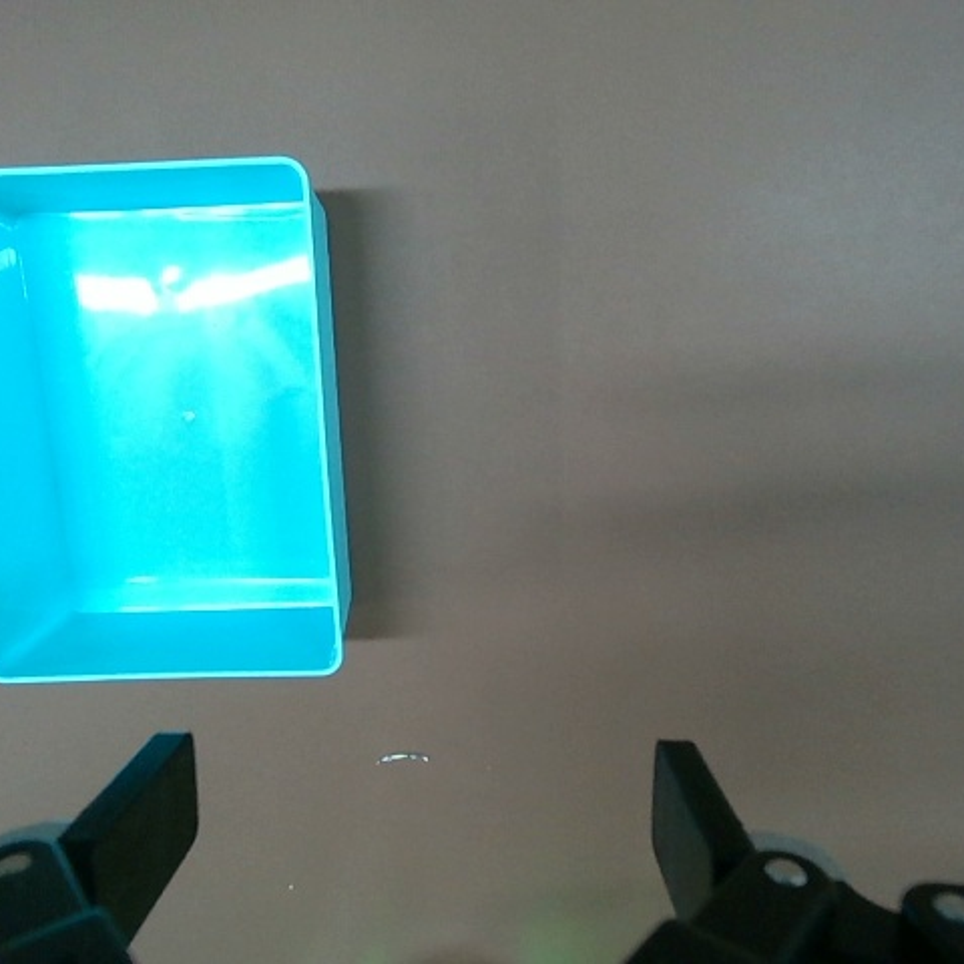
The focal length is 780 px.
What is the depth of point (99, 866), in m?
0.114
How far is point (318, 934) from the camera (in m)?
0.676
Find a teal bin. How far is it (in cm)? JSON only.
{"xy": [127, 326], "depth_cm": 56.0}
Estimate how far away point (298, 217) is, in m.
0.543
